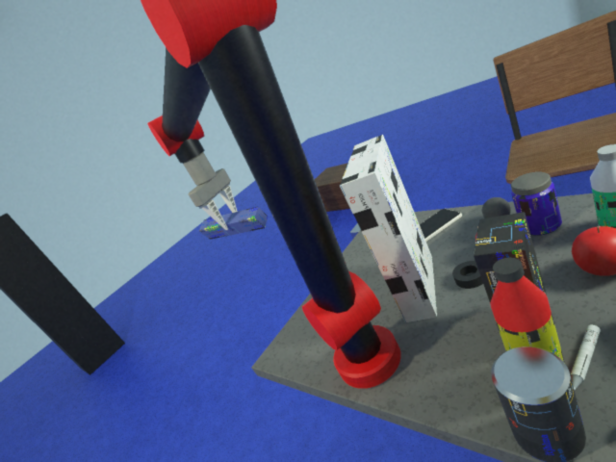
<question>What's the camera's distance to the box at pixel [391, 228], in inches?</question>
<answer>Roughly 24 inches from the viewpoint.</answer>
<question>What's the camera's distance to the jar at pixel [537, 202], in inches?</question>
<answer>Roughly 27 inches from the viewpoint.</answer>
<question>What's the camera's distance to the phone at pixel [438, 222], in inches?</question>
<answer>Roughly 36 inches from the viewpoint.</answer>
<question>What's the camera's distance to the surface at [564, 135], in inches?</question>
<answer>Roughly 62 inches from the viewpoint.</answer>
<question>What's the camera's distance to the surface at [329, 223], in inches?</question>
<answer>Roughly 19 inches from the viewpoint.</answer>
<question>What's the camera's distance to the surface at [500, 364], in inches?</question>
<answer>Roughly 16 inches from the viewpoint.</answer>
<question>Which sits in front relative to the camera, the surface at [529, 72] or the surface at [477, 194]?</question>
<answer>The surface at [529, 72] is closer.</answer>
